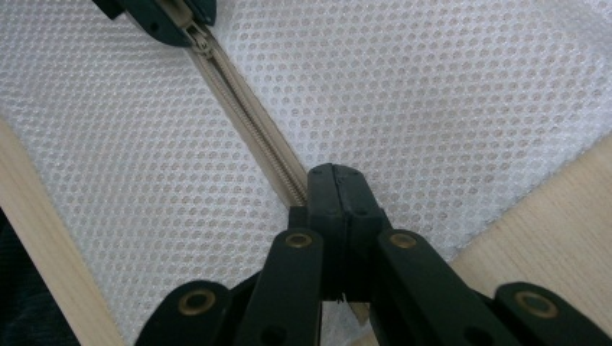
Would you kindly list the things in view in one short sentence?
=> A white mesh bag with a beige zip lies on a light wood-look surface, with dark gripper parts at the top and bottom.
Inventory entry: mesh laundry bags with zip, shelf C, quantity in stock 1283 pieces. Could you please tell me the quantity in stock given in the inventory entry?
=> The quantity in stock is 1283 pieces.
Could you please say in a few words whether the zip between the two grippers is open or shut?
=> It is zipped shut.
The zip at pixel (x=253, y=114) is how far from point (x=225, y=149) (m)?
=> 0.017 meters
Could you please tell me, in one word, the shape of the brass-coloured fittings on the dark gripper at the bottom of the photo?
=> Round
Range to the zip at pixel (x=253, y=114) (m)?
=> 0.119 meters
